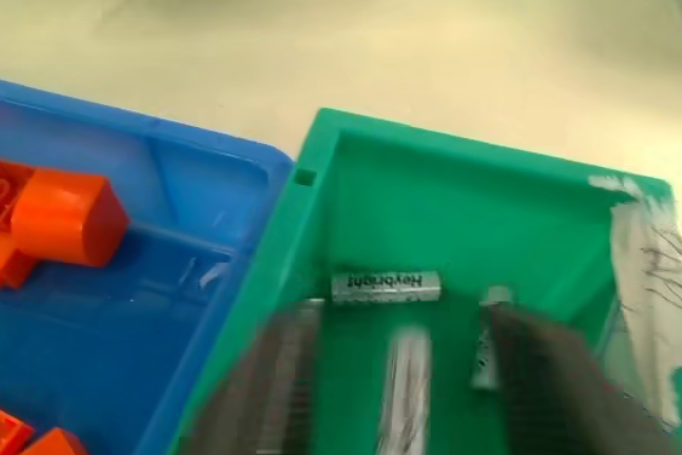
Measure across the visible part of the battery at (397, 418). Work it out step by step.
True size: about 1.7 cm
Edge pixels: (379, 418), (426, 420)
Size in the image = sqrt((426 - 379)^2 + (420 - 418)^2) = 47 px
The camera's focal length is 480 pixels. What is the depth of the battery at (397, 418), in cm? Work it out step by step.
Depth = focal length * true size / size in the image = 480 * 1.7 / 47 = 17.4 cm
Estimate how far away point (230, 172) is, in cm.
18.8
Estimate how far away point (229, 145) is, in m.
0.18
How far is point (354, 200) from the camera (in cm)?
18.7
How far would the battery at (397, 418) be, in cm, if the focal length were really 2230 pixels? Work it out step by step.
Depth = focal length * true size / size in the image = 2230 * 1.7 / 47 = 80.7 cm
